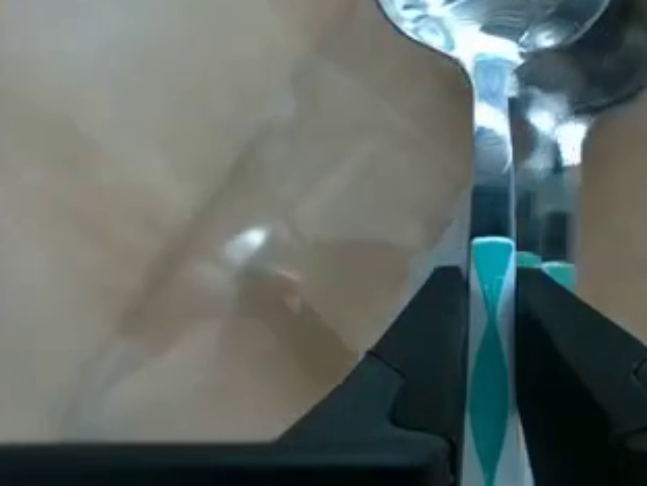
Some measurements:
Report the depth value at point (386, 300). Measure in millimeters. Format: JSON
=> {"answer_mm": 152}
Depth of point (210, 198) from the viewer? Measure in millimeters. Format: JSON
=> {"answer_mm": 164}
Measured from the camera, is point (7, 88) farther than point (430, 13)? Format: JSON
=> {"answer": true}
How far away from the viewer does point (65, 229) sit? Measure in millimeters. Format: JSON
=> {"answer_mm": 175}
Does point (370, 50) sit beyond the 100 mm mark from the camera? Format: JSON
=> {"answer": true}
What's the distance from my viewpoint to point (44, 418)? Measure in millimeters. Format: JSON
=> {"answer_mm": 179}
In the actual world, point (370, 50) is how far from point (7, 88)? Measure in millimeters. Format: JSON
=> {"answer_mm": 92}
